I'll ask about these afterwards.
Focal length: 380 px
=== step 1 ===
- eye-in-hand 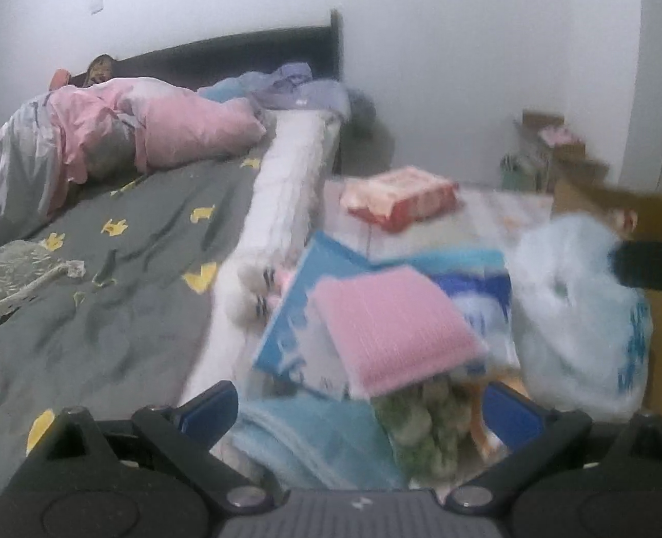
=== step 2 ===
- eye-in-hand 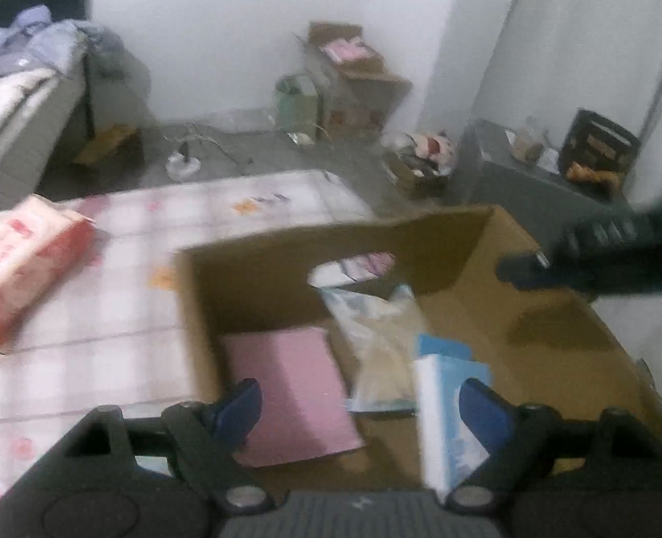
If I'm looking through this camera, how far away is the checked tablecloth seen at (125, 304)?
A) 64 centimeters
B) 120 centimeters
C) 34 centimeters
C
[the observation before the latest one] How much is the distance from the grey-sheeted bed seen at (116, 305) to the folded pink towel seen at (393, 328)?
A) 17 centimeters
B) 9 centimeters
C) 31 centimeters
C
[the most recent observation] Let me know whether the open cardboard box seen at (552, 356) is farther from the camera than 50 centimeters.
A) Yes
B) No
B
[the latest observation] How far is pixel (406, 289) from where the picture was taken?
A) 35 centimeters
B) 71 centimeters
A
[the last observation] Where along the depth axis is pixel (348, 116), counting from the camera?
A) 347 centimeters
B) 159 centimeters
B
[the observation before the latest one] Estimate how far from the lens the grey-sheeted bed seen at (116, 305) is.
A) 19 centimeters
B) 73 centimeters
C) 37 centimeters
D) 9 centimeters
C
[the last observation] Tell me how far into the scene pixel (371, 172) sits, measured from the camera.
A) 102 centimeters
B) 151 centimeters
B
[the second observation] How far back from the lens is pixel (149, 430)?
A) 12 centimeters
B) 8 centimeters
B
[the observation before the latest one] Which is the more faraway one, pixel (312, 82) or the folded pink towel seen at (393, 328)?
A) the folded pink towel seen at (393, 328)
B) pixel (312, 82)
B
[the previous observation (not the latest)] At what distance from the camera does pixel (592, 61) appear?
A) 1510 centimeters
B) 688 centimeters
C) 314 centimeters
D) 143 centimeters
D
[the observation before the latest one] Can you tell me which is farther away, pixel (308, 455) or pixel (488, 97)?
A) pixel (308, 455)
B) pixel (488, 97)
B
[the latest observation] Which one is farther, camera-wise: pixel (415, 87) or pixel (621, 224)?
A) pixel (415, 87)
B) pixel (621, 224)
A
